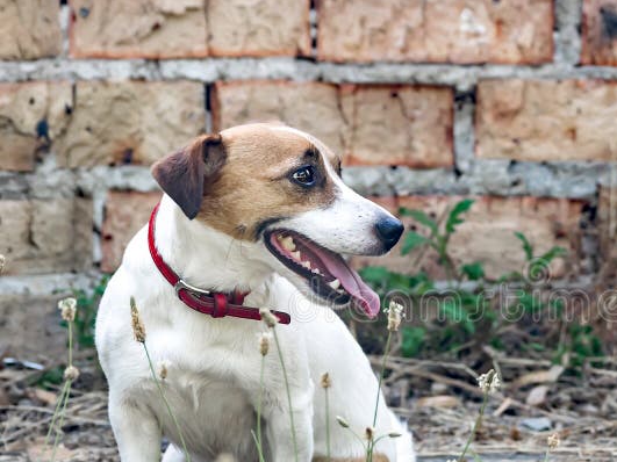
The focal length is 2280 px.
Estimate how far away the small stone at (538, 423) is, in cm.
560.9
